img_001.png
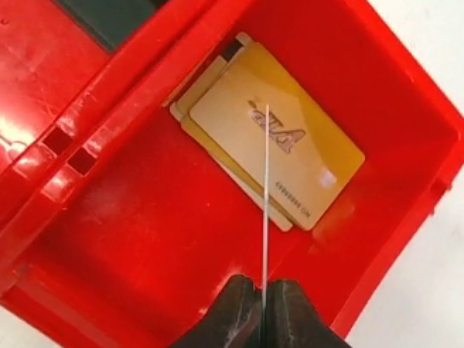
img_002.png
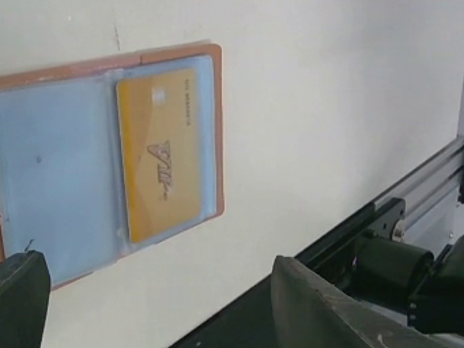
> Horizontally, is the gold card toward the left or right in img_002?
left
